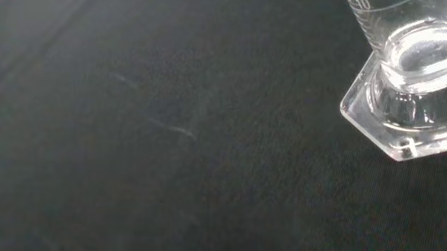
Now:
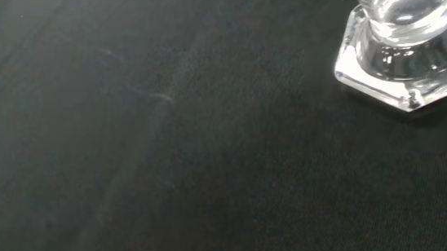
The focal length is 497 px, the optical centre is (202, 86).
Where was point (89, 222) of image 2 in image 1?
[106, 250]
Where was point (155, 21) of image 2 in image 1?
[172, 54]
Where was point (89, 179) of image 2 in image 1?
[105, 206]
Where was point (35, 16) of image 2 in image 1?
[38, 30]
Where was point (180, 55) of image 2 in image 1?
[200, 92]
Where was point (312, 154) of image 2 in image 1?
[341, 207]
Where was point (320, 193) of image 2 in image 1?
[350, 245]
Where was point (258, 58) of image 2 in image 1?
[282, 105]
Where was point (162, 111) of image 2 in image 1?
[183, 145]
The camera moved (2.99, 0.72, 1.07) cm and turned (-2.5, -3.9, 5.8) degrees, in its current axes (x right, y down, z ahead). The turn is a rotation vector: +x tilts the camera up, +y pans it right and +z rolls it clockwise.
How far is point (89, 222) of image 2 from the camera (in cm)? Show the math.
Same point in image 1: (106, 250)
Lens distortion: small
Corrected for the turn = (106, 250) rotated by (2.5, 3.9, -5.8) degrees = (157, 232)
Disparity in x = 157 − 89 = 68 px
Pixels from centre = 157 − 202 = -45 px
Depth = (focal length × move right − pixels from centre × move ahead) / disparity = (497 × 2.99 − (-45) × 1.07) / 68 = (1486.03 − (-48.15)) / 68 = 1534.18 / 68 = 22.6 cm
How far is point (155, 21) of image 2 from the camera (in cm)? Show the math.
Same point in image 1: (172, 54)
Lens distortion: small
Corrected for the turn = (172, 54) rotated by (2.5, 3.9, -5.8) degrees = (202, 34)
Disparity in x = 202 − 155 = 47 px
Pixels from centre = 202 − 202 = 0 px
Depth = (focal length × move right − pixels from centre × move ahead) / disparity = (497 × 2.99 − 0 × 1.07) / 47 = (1486.03 − 0) / 47 = 1486.03 / 47 = 31.6 cm
